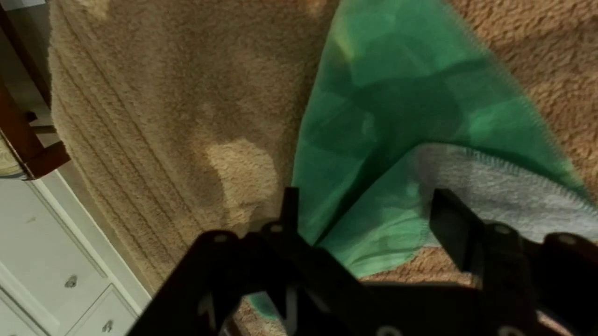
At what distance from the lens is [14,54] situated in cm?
103.0

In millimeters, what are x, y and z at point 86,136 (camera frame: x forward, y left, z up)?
(211, 132, 20)

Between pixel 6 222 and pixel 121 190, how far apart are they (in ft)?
4.258

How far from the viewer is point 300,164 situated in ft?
0.544

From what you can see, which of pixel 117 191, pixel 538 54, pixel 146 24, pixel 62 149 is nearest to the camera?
pixel 538 54

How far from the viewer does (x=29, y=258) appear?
1.209m

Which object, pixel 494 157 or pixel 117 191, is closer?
pixel 494 157

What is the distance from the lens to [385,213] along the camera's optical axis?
0.164 m

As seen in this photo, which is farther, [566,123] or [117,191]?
[117,191]

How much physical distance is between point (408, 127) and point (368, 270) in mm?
91

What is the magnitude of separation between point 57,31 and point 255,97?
110mm

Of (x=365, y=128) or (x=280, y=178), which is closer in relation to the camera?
(x=365, y=128)

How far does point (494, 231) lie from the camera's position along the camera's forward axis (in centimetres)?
12.0

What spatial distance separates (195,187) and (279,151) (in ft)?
0.211

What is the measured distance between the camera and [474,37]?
0.141 m

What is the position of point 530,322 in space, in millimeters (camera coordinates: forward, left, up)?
(72, -48, -32)

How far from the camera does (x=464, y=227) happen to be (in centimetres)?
13.4

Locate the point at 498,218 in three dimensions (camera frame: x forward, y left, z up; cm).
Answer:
(15.9, -9.2, -2.3)

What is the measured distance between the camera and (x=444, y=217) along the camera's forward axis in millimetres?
153

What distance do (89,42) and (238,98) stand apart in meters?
0.082

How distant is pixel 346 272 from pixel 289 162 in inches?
4.03

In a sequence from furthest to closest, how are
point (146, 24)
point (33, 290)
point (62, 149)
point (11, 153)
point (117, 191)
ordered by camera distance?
point (33, 290) > point (62, 149) > point (11, 153) > point (117, 191) > point (146, 24)

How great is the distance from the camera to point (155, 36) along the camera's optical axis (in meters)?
0.167
